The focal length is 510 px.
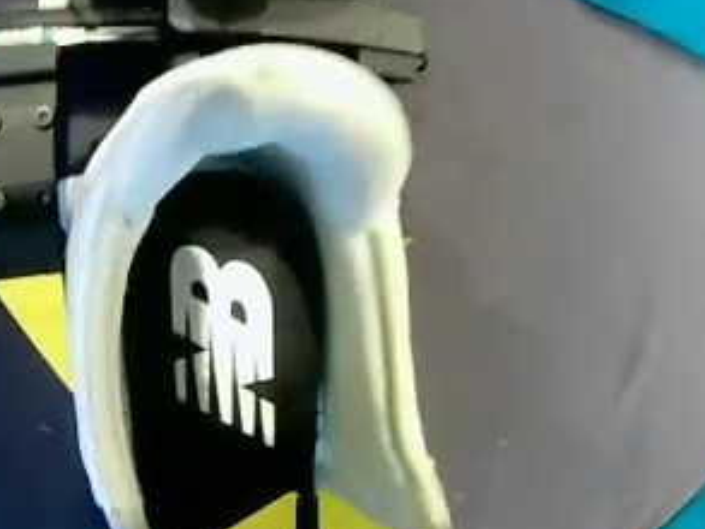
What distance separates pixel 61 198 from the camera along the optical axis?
110 millimetres

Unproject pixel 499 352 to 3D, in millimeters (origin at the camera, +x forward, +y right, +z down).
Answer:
(237, 72, 42)

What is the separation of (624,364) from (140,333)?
0.947ft

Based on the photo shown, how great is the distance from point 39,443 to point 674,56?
499 mm

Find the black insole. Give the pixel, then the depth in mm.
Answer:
[229, 349], 139 mm

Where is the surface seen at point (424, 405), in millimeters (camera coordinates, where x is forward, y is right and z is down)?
(216, 33, 62)

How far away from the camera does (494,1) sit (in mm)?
242

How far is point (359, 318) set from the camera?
11.0 cm

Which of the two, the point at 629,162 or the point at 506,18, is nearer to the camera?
the point at 506,18

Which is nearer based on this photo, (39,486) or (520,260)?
(39,486)

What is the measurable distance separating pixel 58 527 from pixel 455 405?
0.18m

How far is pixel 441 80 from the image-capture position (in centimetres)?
22.3

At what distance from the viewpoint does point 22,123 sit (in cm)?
10.2

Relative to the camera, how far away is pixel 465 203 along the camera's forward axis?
0.746ft

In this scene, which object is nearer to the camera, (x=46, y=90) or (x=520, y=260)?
(x=46, y=90)

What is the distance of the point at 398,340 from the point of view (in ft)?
0.35

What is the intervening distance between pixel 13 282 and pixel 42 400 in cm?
6.4

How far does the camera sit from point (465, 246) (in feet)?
0.74
